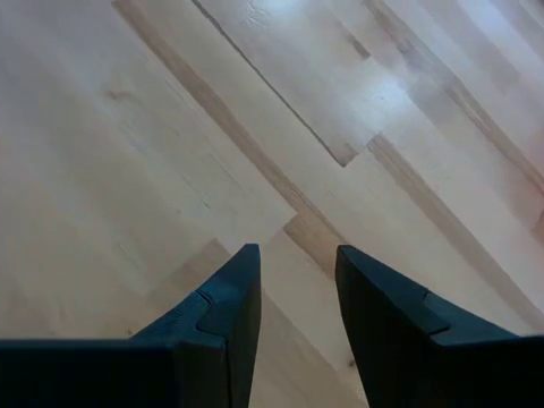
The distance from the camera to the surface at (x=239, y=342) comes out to 6.6 cm.
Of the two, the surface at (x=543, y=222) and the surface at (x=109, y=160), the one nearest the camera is the surface at (x=109, y=160).
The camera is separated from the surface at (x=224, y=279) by 8.1 cm.
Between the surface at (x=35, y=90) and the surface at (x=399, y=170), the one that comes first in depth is the surface at (x=35, y=90).
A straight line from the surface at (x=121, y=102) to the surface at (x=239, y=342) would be 16.0 cm long.
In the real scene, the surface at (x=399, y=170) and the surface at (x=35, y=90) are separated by 20.8 cm, point to point.
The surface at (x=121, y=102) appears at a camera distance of 18.8 cm.
